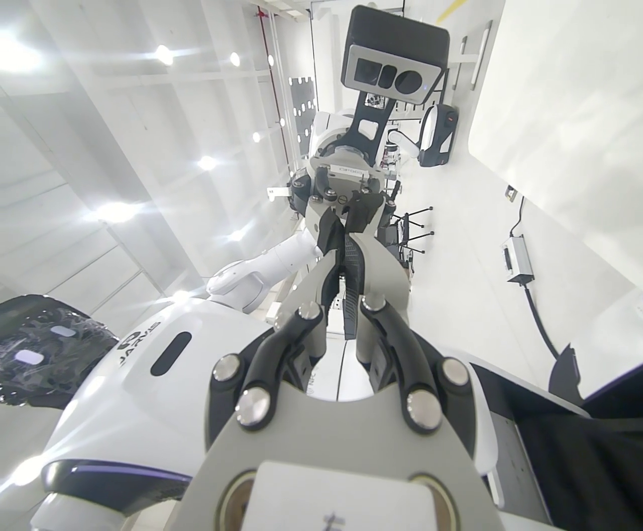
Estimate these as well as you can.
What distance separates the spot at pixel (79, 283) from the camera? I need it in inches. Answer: Roughly 135.8 inches.
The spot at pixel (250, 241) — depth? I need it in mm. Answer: Roughly 6270 millimeters.
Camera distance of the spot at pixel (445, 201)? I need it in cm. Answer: About 280.3 centimeters from the camera.
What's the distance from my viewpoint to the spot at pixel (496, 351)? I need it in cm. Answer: About 153.0 centimeters from the camera.
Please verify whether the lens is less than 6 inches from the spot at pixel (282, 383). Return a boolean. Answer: true
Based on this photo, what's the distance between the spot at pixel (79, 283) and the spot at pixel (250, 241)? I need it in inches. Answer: That's roughly 128.9 inches.
